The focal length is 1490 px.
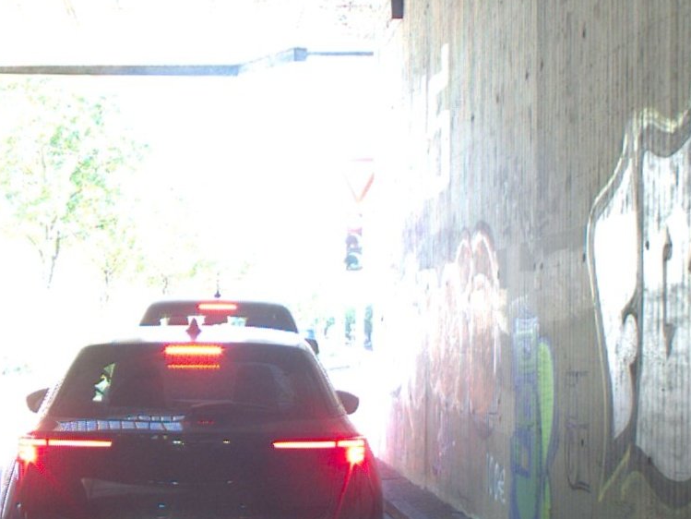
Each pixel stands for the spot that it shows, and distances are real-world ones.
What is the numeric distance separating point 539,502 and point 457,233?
3614 millimetres

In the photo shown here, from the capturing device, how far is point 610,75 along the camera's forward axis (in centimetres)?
817

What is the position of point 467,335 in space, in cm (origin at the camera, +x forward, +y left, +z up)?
(1231, -100, -60)

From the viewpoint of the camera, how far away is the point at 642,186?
7621 millimetres

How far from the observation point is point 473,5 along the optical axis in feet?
39.6

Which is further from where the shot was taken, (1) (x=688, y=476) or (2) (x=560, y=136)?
(2) (x=560, y=136)

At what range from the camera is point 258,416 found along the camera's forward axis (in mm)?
6487

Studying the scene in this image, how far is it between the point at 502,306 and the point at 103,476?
510cm

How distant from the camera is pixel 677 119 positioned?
7.06 m

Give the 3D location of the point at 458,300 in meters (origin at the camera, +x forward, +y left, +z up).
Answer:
(12.74, -0.96, -0.33)

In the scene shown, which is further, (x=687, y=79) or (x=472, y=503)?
(x=472, y=503)

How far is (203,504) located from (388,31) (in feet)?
36.0

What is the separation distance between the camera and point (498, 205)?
36.4 ft

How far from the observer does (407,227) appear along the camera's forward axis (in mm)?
15655

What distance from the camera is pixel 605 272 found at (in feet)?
26.8

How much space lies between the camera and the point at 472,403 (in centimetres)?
1199

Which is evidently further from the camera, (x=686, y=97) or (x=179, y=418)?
(x=686, y=97)

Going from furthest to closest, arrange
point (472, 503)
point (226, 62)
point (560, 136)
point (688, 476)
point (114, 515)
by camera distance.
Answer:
point (226, 62) > point (472, 503) > point (560, 136) > point (688, 476) > point (114, 515)

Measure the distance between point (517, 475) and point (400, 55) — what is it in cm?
692

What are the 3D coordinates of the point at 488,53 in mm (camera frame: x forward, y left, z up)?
(11425, -1074, 1484)

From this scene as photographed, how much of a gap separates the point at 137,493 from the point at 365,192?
51.2 feet

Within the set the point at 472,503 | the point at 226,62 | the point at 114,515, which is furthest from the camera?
the point at 226,62

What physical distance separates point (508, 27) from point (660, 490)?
4.34 metres
